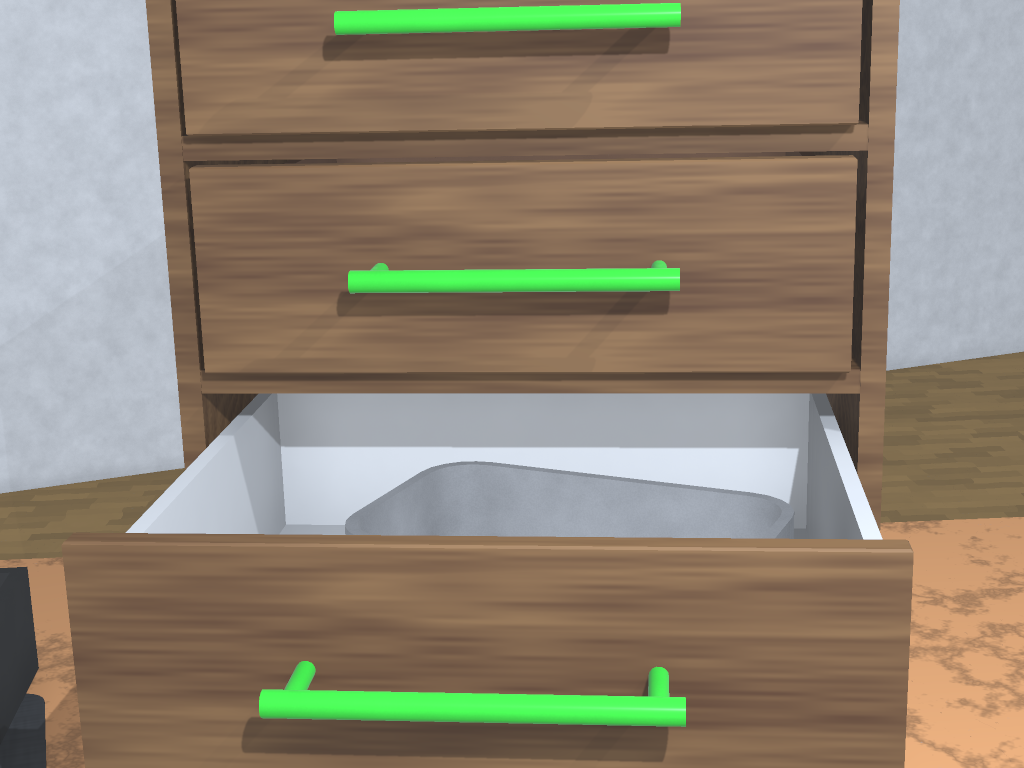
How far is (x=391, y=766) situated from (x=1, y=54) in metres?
3.502

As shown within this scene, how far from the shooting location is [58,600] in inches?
46.89

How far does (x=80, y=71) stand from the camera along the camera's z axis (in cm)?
385.0

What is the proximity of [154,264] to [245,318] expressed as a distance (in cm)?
334.1

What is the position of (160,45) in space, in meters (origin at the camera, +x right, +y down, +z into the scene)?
(-0.176, -0.170, 0.774)

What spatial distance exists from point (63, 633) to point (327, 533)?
0.318m

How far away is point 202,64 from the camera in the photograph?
763mm

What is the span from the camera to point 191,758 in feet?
2.070

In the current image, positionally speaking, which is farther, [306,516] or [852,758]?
[306,516]

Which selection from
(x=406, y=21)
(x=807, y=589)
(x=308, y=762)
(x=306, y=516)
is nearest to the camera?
(x=807, y=589)

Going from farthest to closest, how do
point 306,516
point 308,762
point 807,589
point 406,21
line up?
point 306,516, point 406,21, point 308,762, point 807,589

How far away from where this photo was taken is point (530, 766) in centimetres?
61.8

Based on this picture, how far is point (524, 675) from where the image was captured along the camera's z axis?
608 millimetres

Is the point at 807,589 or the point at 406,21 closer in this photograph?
the point at 807,589

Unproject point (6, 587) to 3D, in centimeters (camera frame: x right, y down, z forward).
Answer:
(-33.2, 13.4, 101.6)

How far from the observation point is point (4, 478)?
400.7cm

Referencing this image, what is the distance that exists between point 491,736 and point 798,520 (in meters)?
0.344

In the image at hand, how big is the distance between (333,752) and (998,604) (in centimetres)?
66.9

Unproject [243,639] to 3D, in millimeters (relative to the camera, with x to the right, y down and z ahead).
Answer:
(-107, 102, 615)

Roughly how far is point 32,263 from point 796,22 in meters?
3.456

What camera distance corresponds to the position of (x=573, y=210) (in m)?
0.765

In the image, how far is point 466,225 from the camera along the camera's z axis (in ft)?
2.531
